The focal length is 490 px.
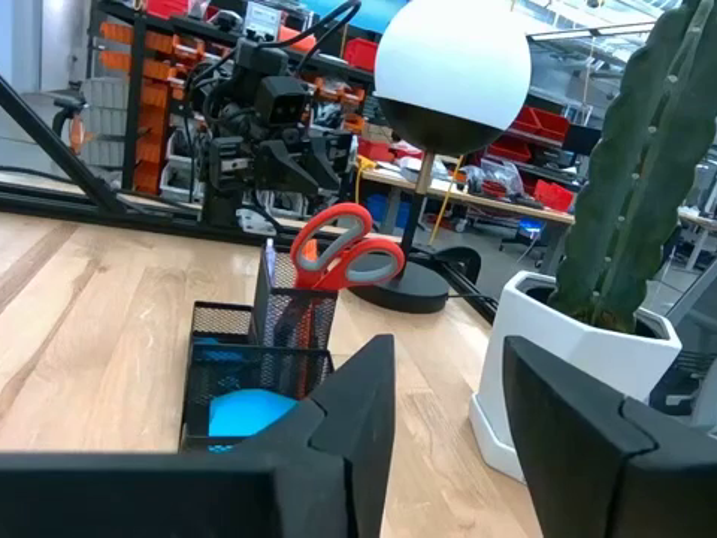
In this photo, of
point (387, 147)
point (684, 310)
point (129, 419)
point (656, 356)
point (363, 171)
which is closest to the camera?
point (656, 356)

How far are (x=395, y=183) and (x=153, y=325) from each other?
2.037m

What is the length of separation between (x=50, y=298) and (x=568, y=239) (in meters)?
0.467

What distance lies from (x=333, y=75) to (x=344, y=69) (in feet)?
0.190

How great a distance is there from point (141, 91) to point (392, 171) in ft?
4.129

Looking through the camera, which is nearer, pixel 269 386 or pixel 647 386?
pixel 647 386

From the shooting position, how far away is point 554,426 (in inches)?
2.95

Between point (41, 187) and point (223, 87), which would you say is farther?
point (41, 187)

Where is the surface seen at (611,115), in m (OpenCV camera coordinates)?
(0.175, -0.106, 0.319)

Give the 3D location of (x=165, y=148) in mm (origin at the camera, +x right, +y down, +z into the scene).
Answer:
(-956, -599, 2491)

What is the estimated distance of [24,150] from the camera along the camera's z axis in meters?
3.726

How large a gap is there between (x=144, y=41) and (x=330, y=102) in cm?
89.2

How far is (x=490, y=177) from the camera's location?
2674 millimetres

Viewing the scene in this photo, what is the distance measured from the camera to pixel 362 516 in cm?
6.9

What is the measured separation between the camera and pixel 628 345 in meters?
0.310

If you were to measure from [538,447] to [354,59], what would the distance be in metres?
2.353

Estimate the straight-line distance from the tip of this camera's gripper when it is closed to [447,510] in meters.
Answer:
0.267

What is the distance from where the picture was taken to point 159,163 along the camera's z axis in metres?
2.553

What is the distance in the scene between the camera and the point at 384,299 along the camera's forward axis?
2.069 ft

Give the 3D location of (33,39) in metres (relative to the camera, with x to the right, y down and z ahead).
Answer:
(-2.970, -2.108, 4.681)

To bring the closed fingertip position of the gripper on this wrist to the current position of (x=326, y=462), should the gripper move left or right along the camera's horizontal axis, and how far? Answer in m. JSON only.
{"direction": "left", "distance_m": 0.023}

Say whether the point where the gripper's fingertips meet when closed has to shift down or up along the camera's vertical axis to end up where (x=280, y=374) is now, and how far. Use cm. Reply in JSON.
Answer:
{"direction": "down", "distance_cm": 6.3}

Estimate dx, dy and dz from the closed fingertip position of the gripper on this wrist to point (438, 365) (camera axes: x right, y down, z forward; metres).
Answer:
(0.067, 0.085, 0.408)

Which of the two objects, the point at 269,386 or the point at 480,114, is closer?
the point at 269,386

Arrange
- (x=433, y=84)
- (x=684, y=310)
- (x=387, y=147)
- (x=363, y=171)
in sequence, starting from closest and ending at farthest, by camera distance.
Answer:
1. (x=433, y=84)
2. (x=684, y=310)
3. (x=363, y=171)
4. (x=387, y=147)

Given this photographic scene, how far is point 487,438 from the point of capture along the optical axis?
375 mm

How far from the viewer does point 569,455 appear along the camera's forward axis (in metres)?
0.070
